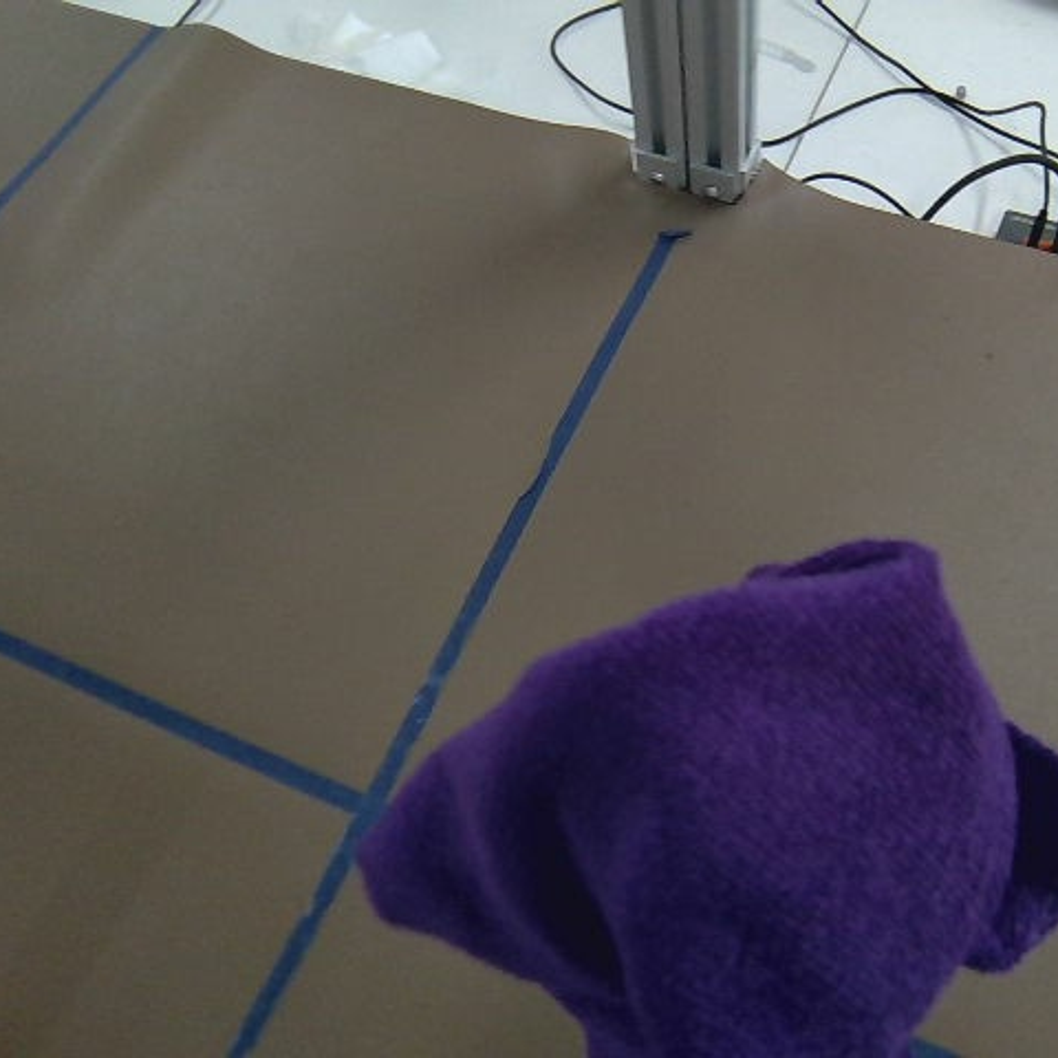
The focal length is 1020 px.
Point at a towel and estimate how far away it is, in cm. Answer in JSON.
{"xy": [796, 761], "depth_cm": 11.9}
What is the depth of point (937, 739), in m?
0.125
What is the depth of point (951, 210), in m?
0.699
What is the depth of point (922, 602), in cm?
12.9
